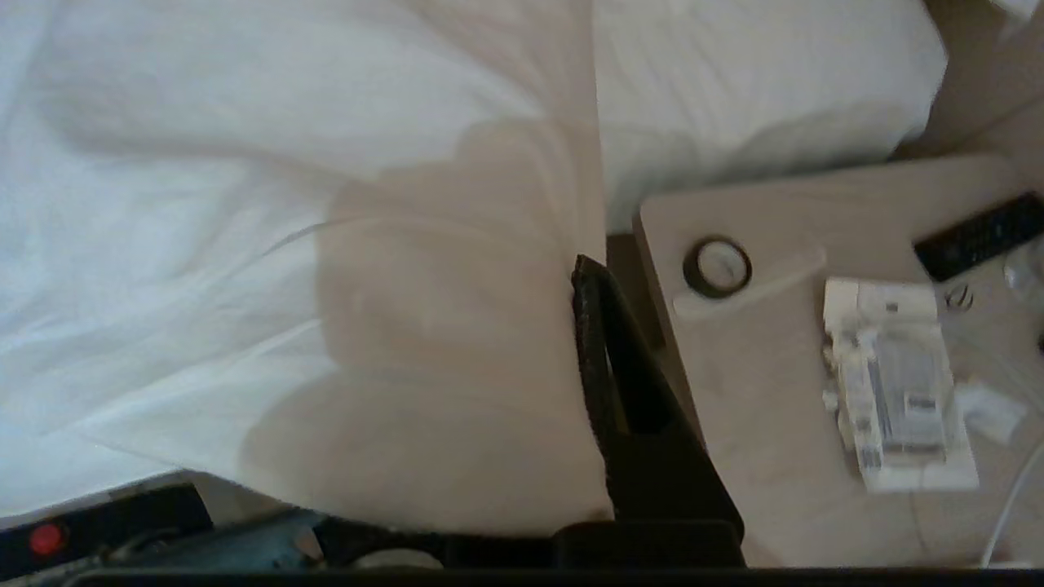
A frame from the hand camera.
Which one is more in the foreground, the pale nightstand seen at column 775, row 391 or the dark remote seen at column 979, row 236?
The pale nightstand.
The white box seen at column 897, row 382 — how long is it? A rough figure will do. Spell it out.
Nineteen centimetres.
